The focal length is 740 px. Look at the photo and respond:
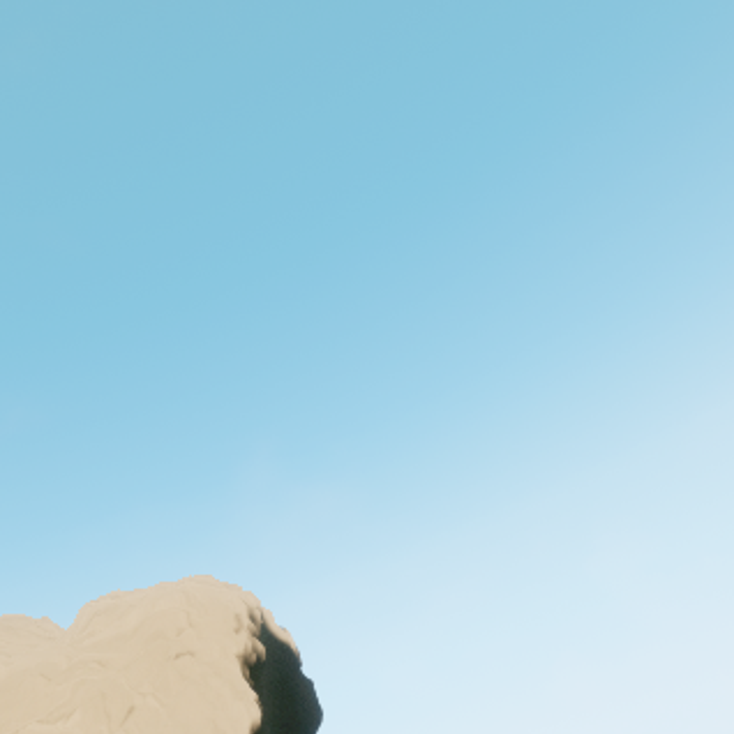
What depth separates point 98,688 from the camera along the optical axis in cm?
2865

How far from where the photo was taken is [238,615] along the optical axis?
115ft

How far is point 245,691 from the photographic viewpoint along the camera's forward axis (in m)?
29.7

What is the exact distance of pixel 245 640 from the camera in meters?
33.8

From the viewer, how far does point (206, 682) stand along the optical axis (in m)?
29.6

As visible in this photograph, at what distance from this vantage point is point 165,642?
102ft

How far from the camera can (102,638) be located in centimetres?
3368

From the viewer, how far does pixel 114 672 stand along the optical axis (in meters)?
30.1

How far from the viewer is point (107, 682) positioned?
2918 cm
